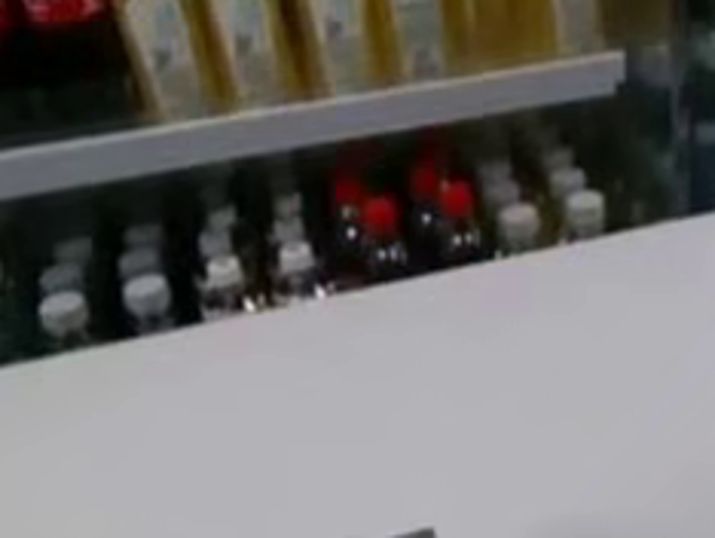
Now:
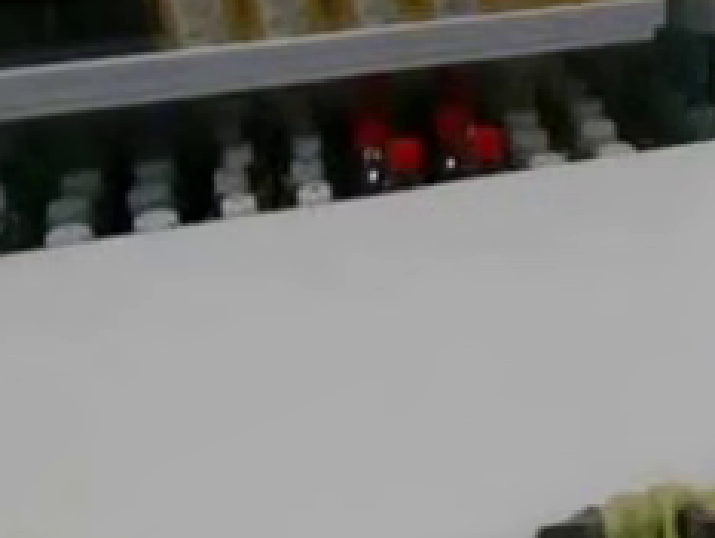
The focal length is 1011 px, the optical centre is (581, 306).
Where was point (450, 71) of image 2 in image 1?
[424, 128]
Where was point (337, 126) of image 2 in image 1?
[316, 183]
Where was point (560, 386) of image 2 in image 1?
[482, 486]
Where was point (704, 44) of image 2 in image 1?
[663, 95]
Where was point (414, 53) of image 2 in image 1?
[385, 119]
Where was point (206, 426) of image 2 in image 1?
[172, 535]
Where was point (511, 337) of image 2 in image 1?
[443, 439]
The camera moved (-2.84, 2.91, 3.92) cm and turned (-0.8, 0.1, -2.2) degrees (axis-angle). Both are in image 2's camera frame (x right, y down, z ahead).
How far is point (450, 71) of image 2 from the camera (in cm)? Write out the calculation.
Match in image 1: (424, 128)
Lens distortion: small
With the camera's turn undone = (424, 128) rotated by (0.8, -0.1, 2.2) degrees = (429, 107)
Parallax in y = 107 - 71 = 36 px
Pixels from centre = 107 - 306 = -199 px
Depth = (focal length * move down - pixels from centre * move ahead) / parallax = (1011 * 2.91 - (-199) * 3.92) / 36 = (2942.01 - (-780.08)) / 36 = 3722.09 / 36 = 103.4 cm
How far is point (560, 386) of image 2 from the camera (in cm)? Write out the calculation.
Match in image 1: (482, 486)
Lens distortion: small
With the camera's turn undone = (482, 486) rotated by (0.8, -0.1, 2.2) degrees = (474, 468)
Parallax in x = 474 - 560 = -86 px
Pixels from centre = 474 - 581 = -107 px
Depth = (focal length * move right - pixels from centre * move ahead) / parallax = (1011 * (-2.84) - (-107) * 3.92) / (-86) = (-2871.24 - (-419.44)) / (-86) = -2451.8 / (-86) = 28.5 cm
